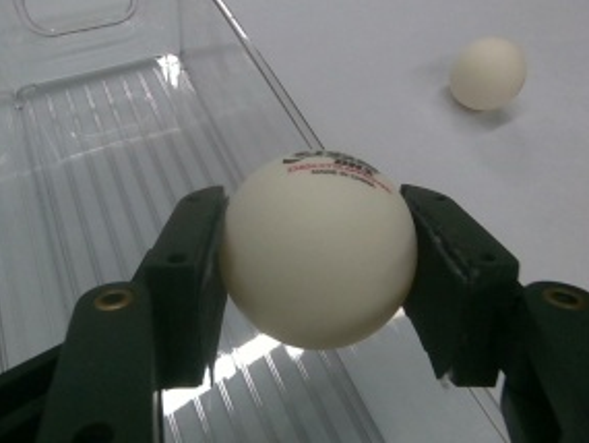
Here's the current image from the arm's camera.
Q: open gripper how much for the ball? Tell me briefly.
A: Maybe 3.9 centimeters.
